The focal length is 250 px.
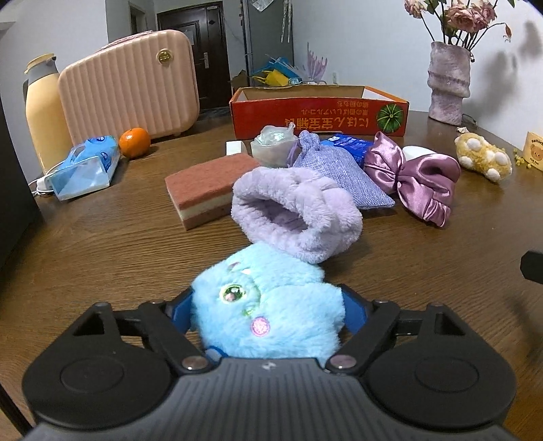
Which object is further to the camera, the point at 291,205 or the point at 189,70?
the point at 189,70

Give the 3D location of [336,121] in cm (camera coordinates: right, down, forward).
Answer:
(11.6, -18.5, 40.9)

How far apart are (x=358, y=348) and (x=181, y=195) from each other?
20.2cm

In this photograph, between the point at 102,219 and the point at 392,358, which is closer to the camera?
the point at 392,358

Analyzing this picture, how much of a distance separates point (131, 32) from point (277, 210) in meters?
3.616

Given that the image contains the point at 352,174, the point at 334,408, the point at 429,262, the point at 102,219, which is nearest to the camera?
the point at 334,408

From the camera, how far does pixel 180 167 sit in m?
0.358

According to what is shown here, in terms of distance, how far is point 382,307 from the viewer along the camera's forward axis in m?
0.095

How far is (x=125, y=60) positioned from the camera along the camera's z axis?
356 mm

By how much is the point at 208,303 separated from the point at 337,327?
66mm

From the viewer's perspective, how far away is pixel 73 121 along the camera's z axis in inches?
15.33

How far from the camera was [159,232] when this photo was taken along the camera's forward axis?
0.768 ft

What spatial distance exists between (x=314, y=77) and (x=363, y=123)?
2.081 meters

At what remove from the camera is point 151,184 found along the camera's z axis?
32.1 centimetres

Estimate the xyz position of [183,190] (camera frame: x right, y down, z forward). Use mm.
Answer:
(-82, -35, 231)

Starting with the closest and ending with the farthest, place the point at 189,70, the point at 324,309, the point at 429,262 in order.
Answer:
1. the point at 324,309
2. the point at 429,262
3. the point at 189,70

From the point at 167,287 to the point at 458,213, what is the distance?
0.298m

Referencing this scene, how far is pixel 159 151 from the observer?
43.0 cm

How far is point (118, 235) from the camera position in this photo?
23.4 centimetres

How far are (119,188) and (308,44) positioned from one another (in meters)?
2.496

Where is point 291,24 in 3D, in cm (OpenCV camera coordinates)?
(24.9, -235.5, 226.9)

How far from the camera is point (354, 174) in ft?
0.769

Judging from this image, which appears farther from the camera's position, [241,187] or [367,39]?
[367,39]
